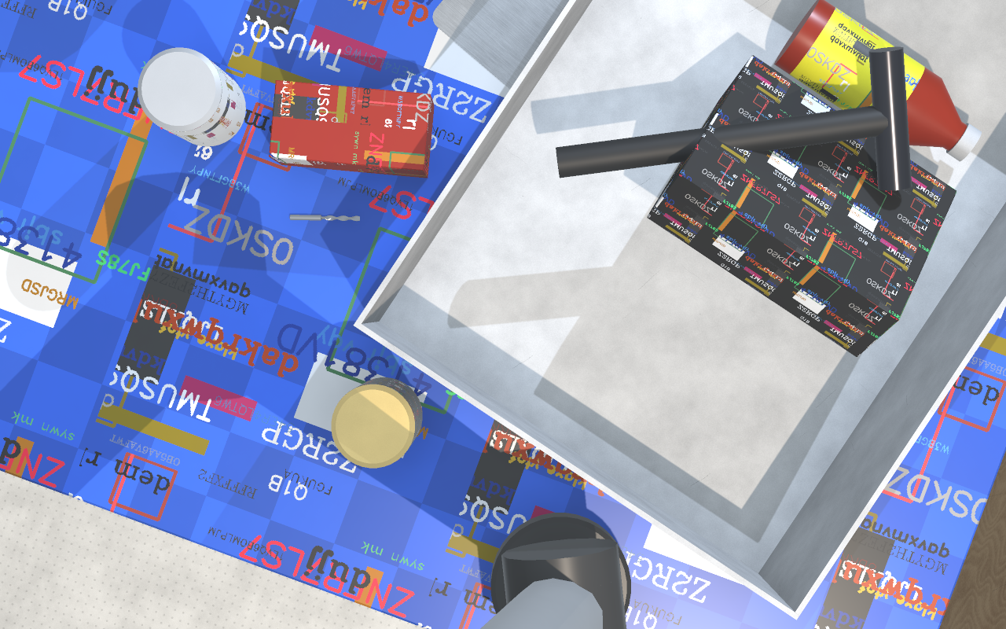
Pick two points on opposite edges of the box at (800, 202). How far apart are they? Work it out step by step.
Real size ≈ 20.3 cm
Edges: (701, 136), (916, 280)
Size in pixels = √((916 − 701)² + (280 − 136)²) = 259 px
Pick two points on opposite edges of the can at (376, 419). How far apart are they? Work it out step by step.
Real size ≈ 6.5 cm
Edges: (357, 386), (398, 458)
Size in pixels = √((398 − 357)² + (458 − 386)²) = 83 px
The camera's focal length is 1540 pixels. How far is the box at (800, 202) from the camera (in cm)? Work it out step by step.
Distance = focal length × real size / size in pixels = 1540 × 20.3 / 259 = 120.7 cm
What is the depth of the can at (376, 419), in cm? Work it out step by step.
Distance = focal length × real size / size in pixels = 1540 × 6.5 / 83 = 120.6 cm
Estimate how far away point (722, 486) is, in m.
1.32
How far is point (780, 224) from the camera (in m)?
1.19
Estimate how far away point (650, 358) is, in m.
1.32
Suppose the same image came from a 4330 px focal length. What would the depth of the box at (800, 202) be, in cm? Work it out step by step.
Distance = focal length × real size / size in pixels = 4330 × 20.3 / 259 = 339.4 cm
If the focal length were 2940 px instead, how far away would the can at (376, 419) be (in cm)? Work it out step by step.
Distance = focal length × real size / size in pixels = 2940 × 6.5 / 83 = 230.2 cm
